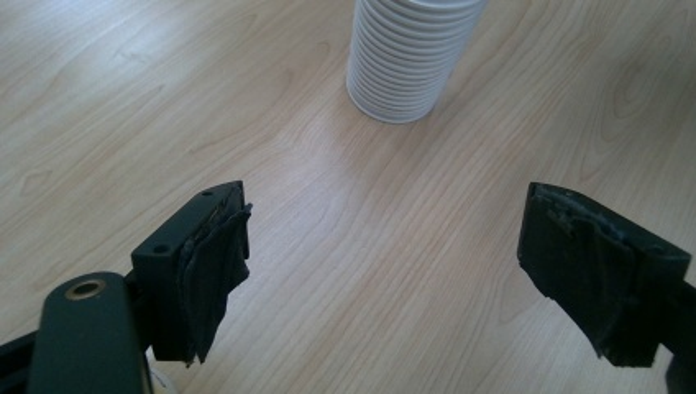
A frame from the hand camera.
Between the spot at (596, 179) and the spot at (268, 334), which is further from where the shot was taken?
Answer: The spot at (596, 179).
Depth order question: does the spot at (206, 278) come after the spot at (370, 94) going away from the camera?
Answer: No.
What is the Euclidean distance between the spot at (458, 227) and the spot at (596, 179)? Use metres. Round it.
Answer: Approximately 0.12 metres.
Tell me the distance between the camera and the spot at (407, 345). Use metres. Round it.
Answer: Approximately 0.21 metres.
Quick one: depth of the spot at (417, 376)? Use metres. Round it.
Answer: Approximately 0.20 metres.
